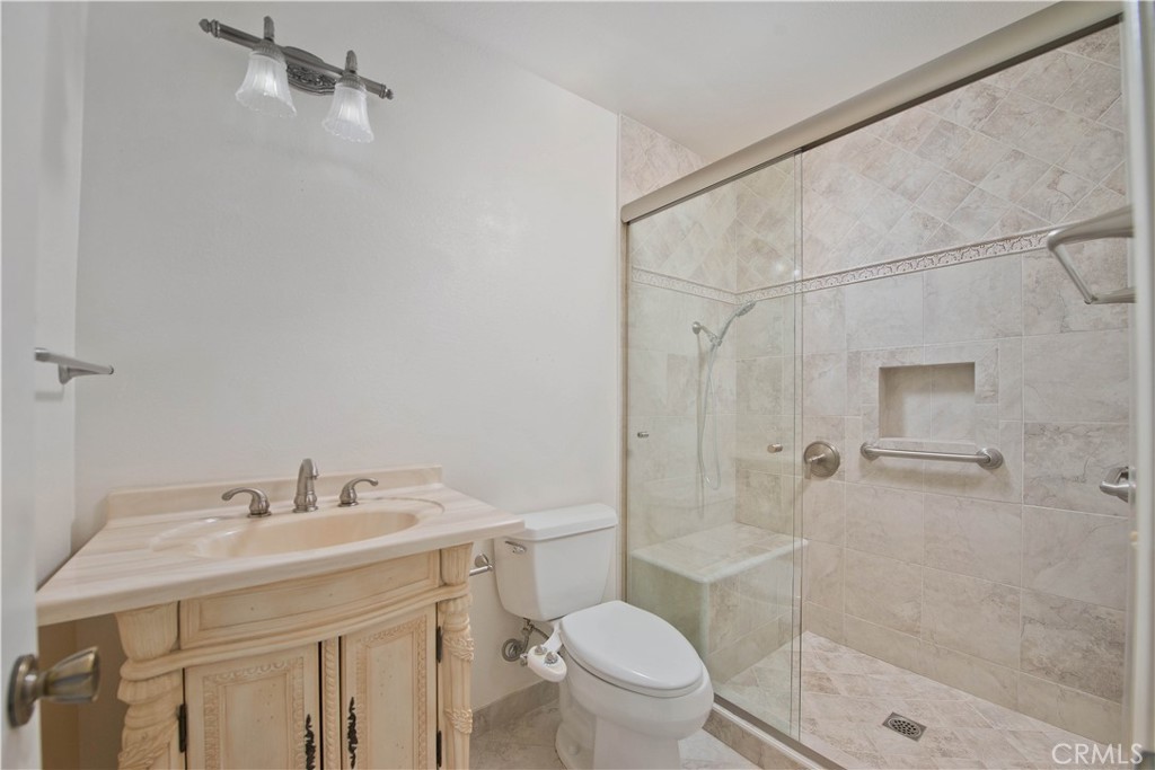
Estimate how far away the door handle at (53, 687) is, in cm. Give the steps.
Opposite edges: (8, 687), (99, 687)
Physical size ≈ 9.0 cm
Apparent size = 99 − 8 = 91 px
Focal length ≈ 450 px
Depth = focal length × physical size / apparent size = 450 × 9.0 / 91 = 44.5 cm
